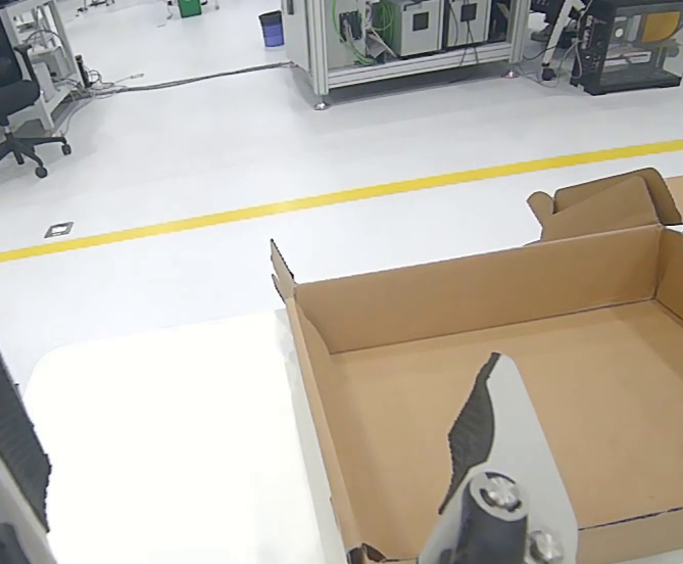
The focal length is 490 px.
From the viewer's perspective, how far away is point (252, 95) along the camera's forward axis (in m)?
3.407

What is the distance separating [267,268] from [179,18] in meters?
4.951

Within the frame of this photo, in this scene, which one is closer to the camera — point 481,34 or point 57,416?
point 57,416

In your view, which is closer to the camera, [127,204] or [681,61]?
[127,204]

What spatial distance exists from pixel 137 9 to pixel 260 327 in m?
6.780

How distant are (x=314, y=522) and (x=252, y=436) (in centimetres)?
8.5

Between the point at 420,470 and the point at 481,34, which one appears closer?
the point at 420,470

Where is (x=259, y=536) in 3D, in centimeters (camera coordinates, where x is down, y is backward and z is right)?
(16.7, -30.3, -5.1)

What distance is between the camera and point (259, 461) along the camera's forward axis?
352 mm

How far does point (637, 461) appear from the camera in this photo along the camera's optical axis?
343mm

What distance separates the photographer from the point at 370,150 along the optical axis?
101.77 inches

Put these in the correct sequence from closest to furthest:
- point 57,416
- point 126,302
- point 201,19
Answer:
point 57,416 → point 126,302 → point 201,19

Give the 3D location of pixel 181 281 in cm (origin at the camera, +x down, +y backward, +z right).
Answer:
(-0.7, -178.2, -59.5)

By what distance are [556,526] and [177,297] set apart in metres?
1.732

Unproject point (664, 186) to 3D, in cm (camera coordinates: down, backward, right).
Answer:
(-8.0, -48.0, 27.1)

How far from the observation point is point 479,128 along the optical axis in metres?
2.729

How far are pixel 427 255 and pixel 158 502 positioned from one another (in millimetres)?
1623

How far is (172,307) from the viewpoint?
1667mm

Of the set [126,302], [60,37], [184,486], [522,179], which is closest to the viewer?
[184,486]

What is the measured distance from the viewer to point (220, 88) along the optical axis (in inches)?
141.44

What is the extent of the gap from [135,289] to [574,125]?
224.3 cm

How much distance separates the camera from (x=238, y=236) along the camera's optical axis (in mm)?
2011

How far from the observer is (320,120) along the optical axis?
294.2 cm
